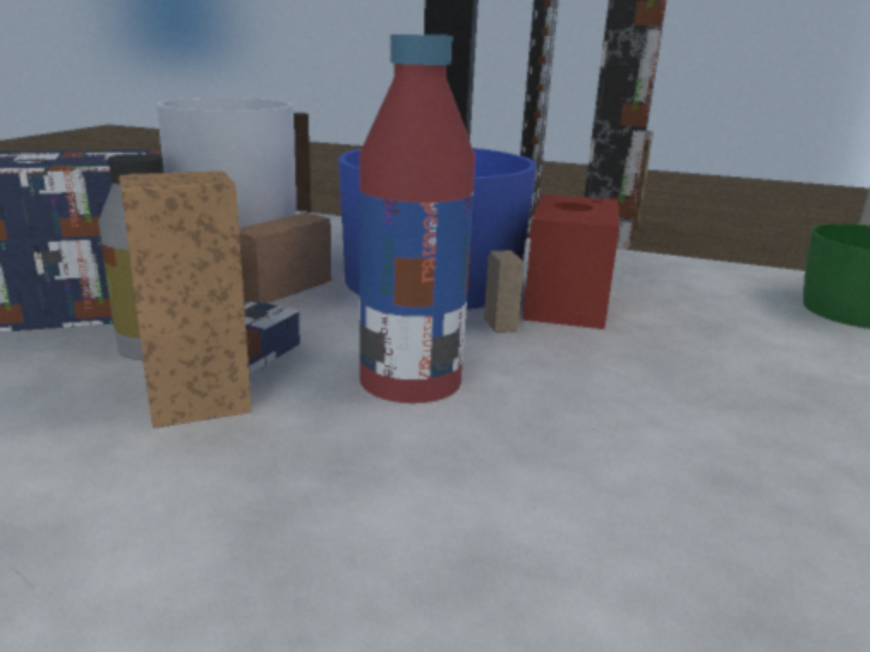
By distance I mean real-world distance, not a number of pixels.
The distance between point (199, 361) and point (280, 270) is 7.3 inches.
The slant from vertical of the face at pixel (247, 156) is 0 deg.
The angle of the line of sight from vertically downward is 68 deg.
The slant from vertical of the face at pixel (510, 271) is 1 deg.
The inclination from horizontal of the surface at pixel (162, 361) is 90 deg.
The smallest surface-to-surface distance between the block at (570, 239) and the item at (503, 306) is 0.4 inches.
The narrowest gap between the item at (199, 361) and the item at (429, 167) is 2.6 inches.
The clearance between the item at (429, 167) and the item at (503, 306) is 2.5 inches.
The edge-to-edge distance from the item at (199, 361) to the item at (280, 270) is 5.0 inches.
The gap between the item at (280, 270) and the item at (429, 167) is 5.0 inches.
